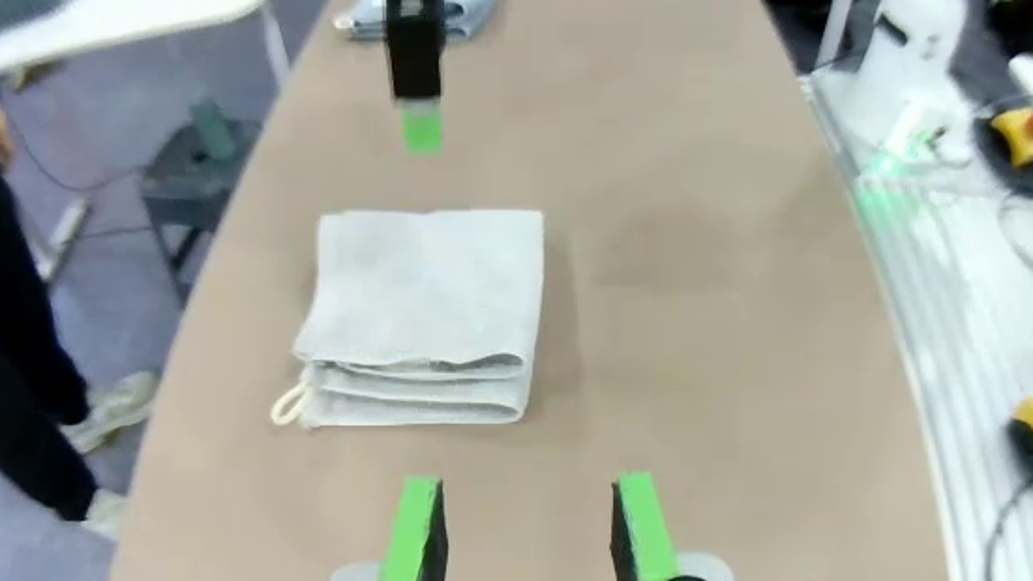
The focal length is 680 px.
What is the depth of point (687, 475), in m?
0.45
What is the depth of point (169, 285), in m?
1.69
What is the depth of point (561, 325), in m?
0.52
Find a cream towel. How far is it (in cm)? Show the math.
Position in the image: (428, 312)
Endpoints: (306, 318), (538, 318)
Apparent size = 538 - 306 = 232 px
Physical size: about 18.1 cm
Distance from the camera = focal length * physical size / apparent size = 680 * 18.1 / 232 = 53.1 cm
